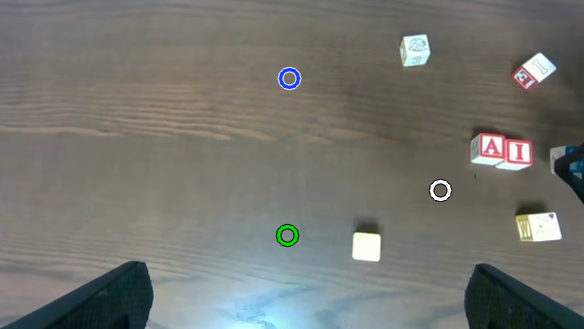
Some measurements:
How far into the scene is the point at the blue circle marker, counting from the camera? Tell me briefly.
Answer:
It's about 48.2 cm away.
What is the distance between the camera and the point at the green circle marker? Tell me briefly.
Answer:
43.5 cm from the camera.
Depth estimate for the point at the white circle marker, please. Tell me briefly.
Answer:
About 42.4 cm from the camera.
